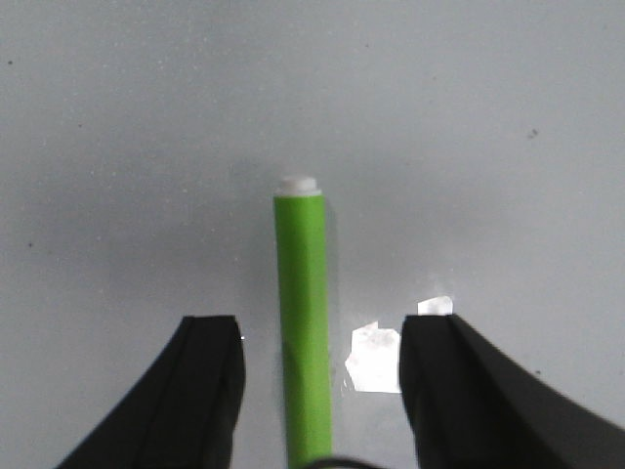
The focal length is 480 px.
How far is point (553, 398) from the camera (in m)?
0.08
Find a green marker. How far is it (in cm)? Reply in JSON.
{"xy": [298, 200], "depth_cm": 15.2}
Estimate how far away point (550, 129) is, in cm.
16.2
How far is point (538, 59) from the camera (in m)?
0.16
